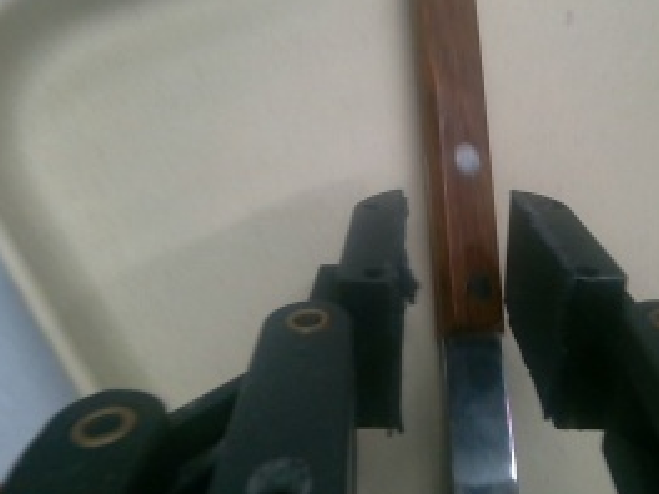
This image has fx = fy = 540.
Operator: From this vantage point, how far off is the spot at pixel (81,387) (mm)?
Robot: About 98 millimeters from the camera.
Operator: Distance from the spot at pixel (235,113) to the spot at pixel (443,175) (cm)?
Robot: Around 4.8 centimeters.
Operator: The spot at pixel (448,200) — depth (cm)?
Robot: It's about 9.7 centimeters away.
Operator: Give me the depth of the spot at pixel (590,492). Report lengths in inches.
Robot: Close to 4.7 inches.
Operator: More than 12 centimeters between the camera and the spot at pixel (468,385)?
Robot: No.
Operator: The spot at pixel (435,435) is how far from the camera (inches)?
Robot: The depth is 4.0 inches.
